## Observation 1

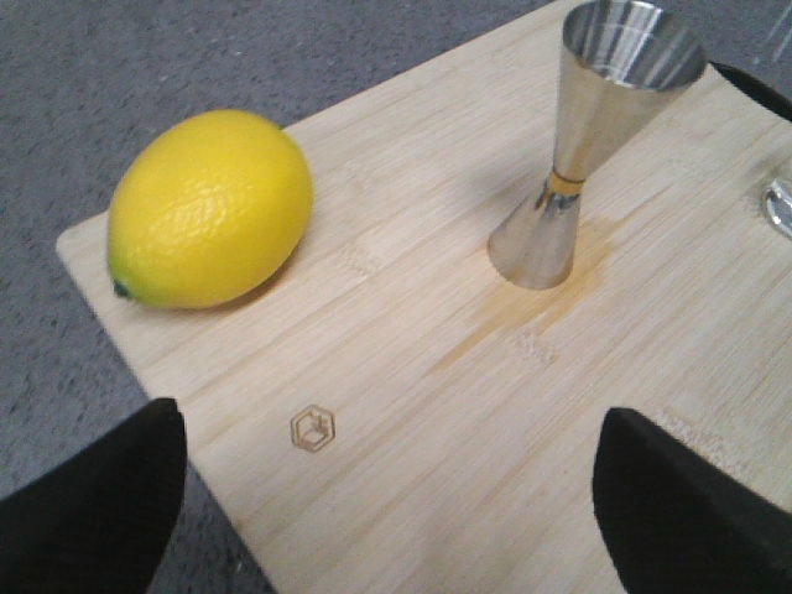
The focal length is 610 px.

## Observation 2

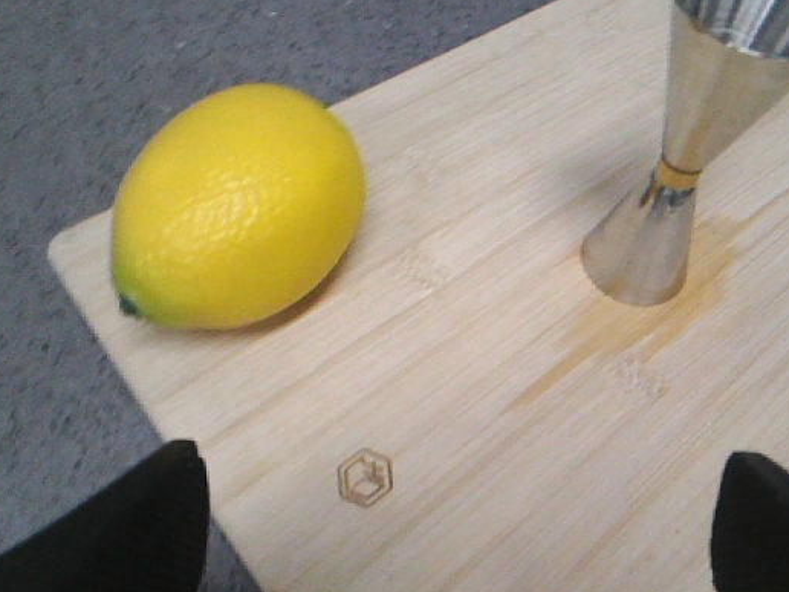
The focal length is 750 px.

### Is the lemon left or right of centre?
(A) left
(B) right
A

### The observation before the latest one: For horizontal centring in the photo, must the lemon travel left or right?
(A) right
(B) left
A

